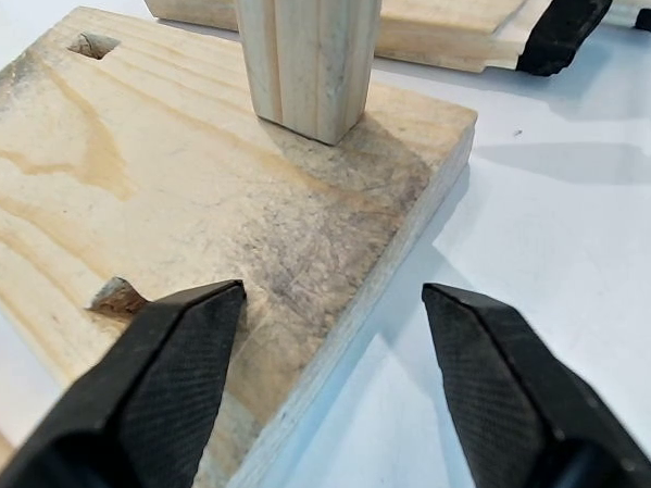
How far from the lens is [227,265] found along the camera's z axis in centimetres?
10.4

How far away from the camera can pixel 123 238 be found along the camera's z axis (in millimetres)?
114

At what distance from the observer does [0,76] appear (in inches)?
7.27

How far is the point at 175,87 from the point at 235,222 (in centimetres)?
8.6

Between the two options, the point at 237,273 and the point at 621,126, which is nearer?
the point at 237,273

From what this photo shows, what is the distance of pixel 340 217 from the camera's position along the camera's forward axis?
108 millimetres

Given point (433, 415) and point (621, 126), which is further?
point (621, 126)

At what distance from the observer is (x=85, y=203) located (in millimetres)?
124

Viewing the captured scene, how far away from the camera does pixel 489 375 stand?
61mm

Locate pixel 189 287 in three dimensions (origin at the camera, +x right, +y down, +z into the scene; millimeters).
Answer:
(-42, 14, 102)

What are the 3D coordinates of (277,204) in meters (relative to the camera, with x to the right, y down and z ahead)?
(-0.016, -0.013, 0.114)

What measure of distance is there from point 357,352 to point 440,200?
7.2 centimetres

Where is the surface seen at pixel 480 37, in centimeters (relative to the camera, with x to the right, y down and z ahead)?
(7.4, -9.8, 16.3)

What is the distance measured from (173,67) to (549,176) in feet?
0.586

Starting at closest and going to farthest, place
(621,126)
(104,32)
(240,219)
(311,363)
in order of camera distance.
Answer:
(311,363) → (240,219) → (621,126) → (104,32)

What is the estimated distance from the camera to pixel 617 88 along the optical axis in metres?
0.157

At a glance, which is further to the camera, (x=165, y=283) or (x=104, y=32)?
(x=104, y=32)

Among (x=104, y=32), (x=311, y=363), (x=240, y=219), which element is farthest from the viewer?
(x=104, y=32)

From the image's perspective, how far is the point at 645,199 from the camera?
0.127 m

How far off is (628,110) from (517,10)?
0.227 ft

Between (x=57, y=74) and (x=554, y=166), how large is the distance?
0.800 ft

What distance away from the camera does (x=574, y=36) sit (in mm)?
147

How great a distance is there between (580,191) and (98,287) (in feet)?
0.599
